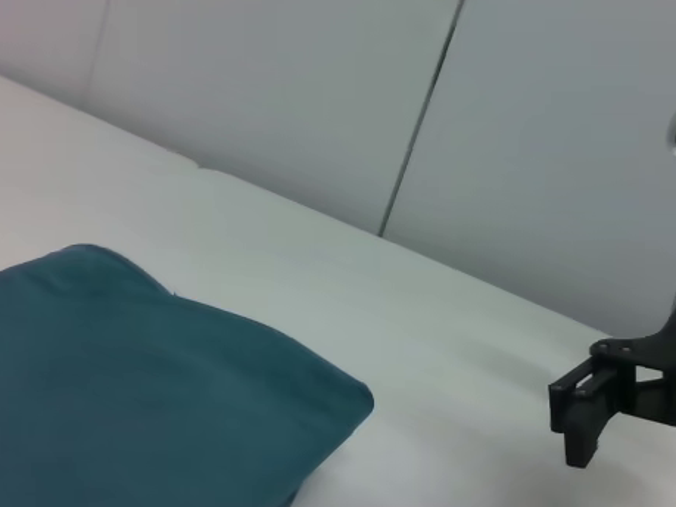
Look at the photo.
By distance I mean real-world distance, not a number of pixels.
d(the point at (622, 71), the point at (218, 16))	41.2 centimetres
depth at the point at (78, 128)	91.3 centimetres
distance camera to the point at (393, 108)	89.3 centimetres
